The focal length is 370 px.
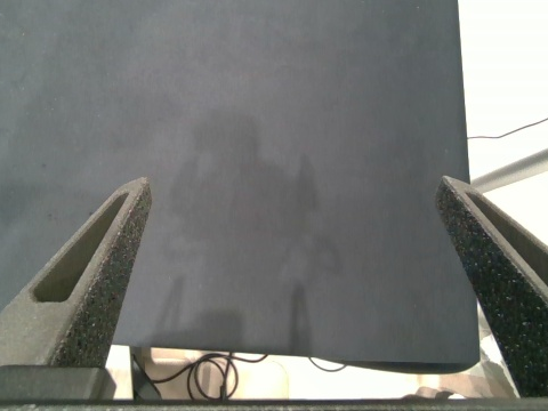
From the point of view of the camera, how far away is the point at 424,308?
0.35m

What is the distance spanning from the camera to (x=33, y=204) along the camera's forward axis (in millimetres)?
302

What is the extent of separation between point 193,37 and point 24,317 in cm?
35.7

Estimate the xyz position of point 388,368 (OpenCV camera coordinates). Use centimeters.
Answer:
(10.5, 15.0, 34.3)

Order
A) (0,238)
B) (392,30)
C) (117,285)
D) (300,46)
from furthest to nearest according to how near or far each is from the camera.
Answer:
(392,30) → (300,46) → (0,238) → (117,285)

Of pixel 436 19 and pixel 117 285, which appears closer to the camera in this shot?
pixel 117 285

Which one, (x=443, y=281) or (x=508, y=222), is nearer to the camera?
(x=508, y=222)

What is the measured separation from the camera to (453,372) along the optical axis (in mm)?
357

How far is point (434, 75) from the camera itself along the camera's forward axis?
0.42 m

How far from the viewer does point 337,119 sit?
38.2 centimetres

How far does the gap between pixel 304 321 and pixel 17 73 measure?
341 millimetres

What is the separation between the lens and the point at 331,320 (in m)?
0.33

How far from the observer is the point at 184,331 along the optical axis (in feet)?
1.00

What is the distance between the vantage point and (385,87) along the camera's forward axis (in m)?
0.40

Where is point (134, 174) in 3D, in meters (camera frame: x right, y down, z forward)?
(-0.125, -0.028, 0.326)

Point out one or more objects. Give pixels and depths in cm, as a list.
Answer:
- table (231,103): 36.2 cm

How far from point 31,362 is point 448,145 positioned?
16.47 inches

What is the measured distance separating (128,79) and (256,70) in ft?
0.41
